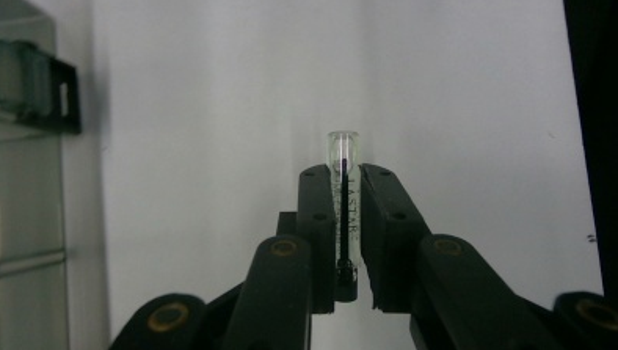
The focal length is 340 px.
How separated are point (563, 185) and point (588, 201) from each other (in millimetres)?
11

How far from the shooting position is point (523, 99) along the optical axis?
5.04 inches

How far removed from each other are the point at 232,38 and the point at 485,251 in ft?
0.414

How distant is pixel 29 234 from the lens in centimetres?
11.4

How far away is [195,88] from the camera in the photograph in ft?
0.435

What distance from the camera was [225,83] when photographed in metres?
0.132

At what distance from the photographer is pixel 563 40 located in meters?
0.129

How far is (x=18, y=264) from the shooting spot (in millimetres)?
109

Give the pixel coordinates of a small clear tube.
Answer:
[344, 187]

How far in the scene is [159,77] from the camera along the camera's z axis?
0.439 ft

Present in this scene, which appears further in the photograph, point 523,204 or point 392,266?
point 523,204

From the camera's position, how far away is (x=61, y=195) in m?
0.132

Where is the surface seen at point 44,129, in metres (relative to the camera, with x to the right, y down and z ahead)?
(-0.090, -0.016, 0.117)

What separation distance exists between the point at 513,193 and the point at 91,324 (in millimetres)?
165

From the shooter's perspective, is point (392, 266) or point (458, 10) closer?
point (392, 266)

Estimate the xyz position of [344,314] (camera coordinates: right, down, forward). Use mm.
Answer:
(13, 51, 125)

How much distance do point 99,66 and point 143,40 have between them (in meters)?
0.020
